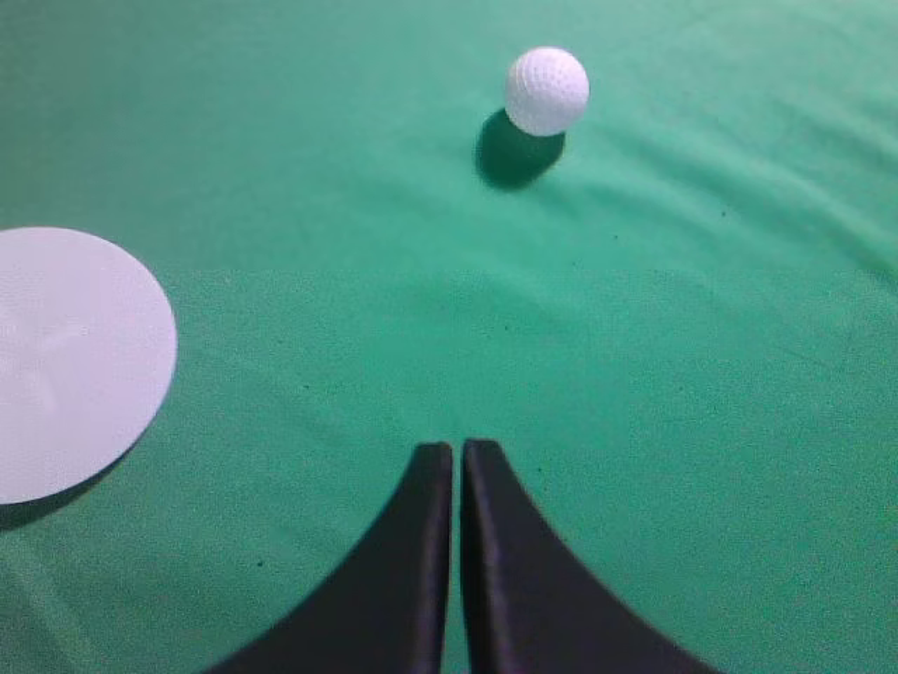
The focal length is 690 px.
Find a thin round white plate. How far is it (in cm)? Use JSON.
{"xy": [89, 336], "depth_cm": 29.6}
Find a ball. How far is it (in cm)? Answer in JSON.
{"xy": [547, 84], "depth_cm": 30.7}
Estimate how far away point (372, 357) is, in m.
0.302
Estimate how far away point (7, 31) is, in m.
0.354
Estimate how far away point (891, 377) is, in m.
0.304
